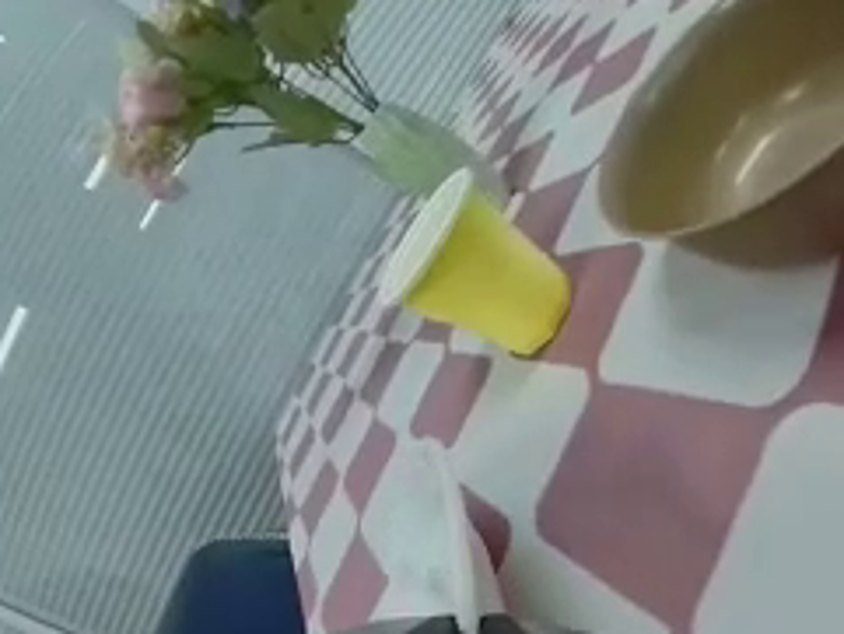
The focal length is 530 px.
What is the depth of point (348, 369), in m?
0.65
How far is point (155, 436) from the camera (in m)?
0.90
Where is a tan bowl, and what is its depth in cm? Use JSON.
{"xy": [789, 124], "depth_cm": 17.2}
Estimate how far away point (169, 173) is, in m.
0.38
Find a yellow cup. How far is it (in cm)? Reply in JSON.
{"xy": [464, 267], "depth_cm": 23.1}
